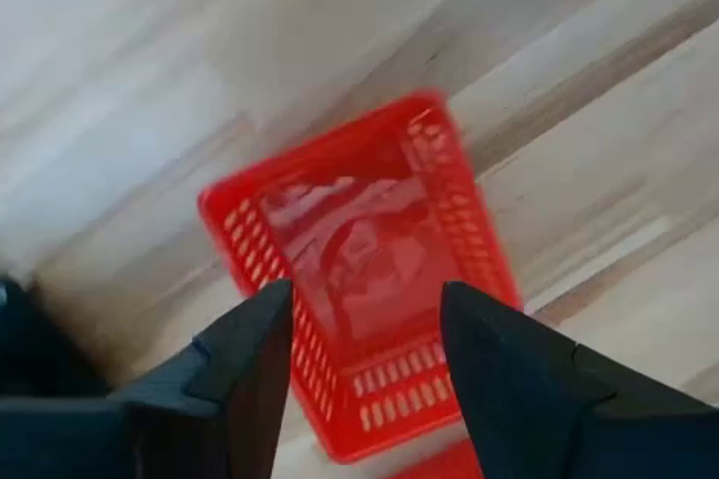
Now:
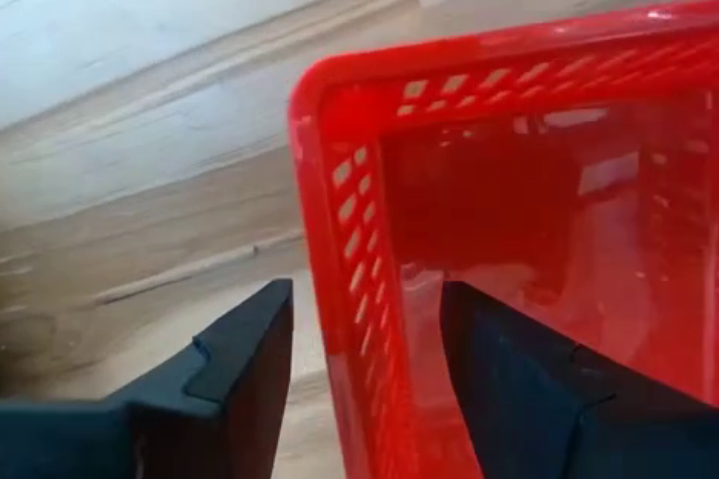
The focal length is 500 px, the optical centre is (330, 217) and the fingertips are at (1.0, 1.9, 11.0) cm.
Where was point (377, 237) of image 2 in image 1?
[272, 250]
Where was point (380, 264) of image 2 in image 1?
[277, 264]
